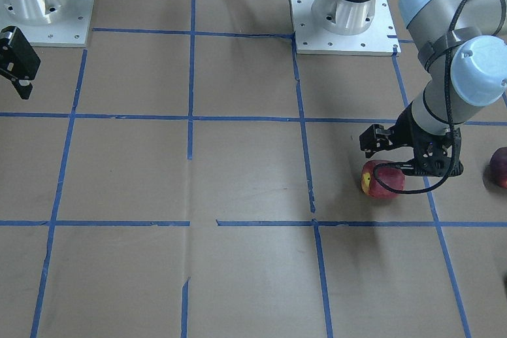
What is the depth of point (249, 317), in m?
0.772
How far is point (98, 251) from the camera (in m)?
0.822
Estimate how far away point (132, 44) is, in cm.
106.2
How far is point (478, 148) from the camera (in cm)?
96.1
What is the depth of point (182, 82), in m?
1.018
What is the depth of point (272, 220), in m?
0.863
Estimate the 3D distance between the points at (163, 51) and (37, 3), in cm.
30.4
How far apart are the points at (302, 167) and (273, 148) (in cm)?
7.0
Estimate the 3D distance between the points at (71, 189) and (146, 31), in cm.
43.3
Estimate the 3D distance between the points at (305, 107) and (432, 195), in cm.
31.4
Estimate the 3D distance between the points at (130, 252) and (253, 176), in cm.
27.5
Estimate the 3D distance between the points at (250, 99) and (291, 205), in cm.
26.3
